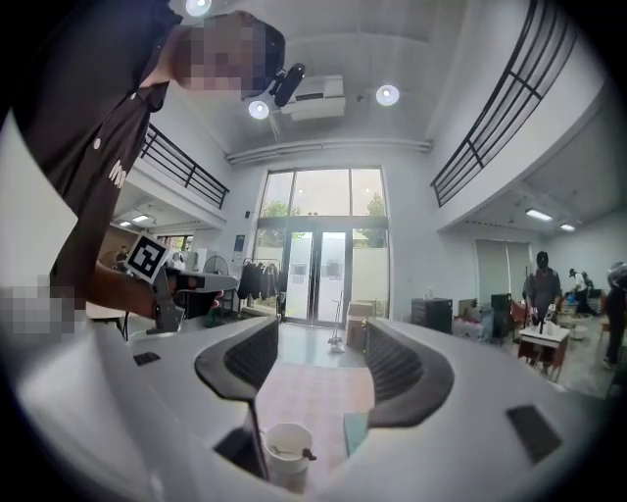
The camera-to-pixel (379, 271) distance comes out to 3.20 m.
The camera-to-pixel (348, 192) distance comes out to 3.75 m.
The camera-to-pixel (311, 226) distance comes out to 3.65 m.
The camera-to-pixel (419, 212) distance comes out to 3.05 m.
